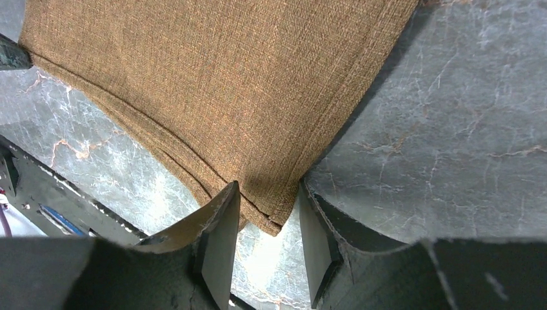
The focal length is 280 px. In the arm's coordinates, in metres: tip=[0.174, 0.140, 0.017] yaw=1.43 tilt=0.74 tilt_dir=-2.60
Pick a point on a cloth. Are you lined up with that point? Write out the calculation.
Cloth: at (230, 80)
Spot straight below the gripper: (274, 183)
Error right in the picture ≈ -0.028 m
Error up in the picture ≈ 0.054 m
Picture right, in the arm's axes = (cos(yaw), sin(yaw)) = (cos(1.43), sin(1.43)) = (0.140, 0.990)
Picture up, in the arm's axes = (-sin(yaw), cos(yaw)) = (-0.990, 0.140)
Move = error right × picture right + error up × picture up = -0.028 × (0.140, 0.990) + 0.054 × (-0.990, 0.140) = (-0.057, -0.020) m
Target = tip + move = (0.174, 0.140) + (-0.057, -0.020) = (0.117, 0.120) m
Distance to move = √((-0.057)² + (-0.020)²) = 0.060 m
Lined up (within 0.02 m)? 0.060 ≥ 0.02, so no
